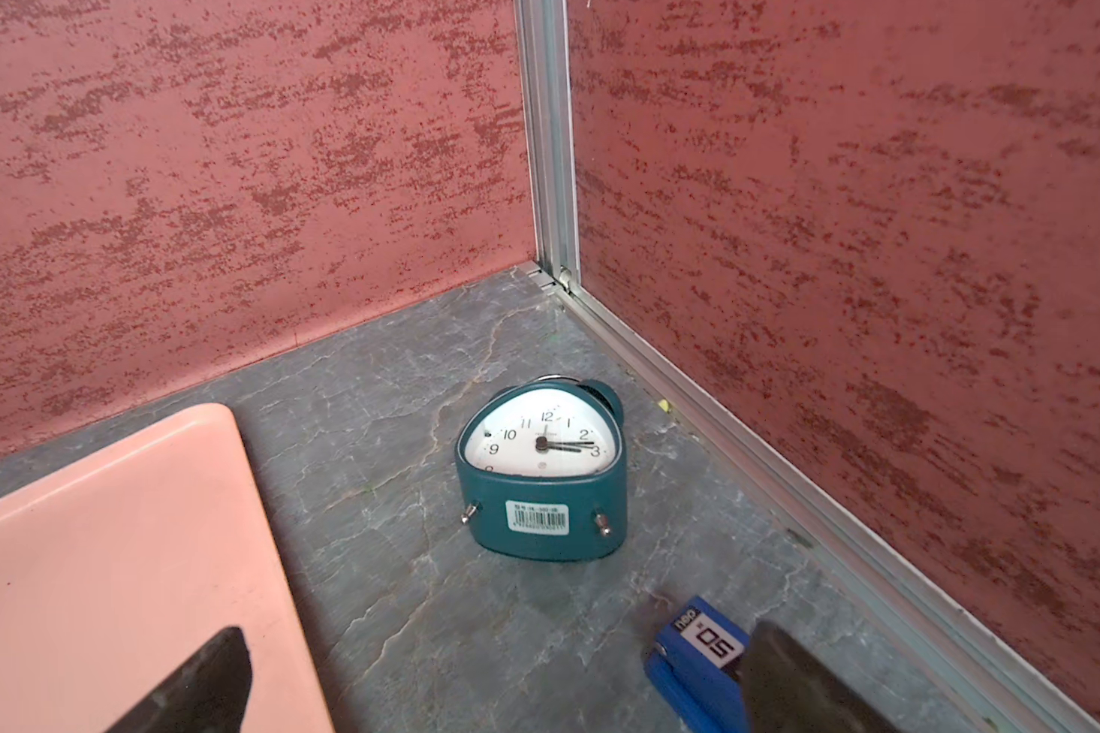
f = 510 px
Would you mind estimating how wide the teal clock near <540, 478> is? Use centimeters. 8.0
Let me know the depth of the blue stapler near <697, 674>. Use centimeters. 19.1
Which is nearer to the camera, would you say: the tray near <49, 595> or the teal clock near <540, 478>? teal clock
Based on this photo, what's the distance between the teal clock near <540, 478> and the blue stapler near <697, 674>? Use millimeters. 92
